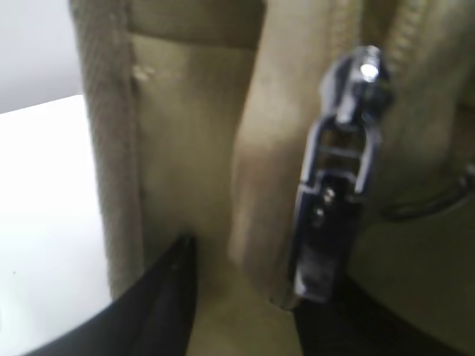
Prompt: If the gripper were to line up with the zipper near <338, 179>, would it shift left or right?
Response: Right, I think.

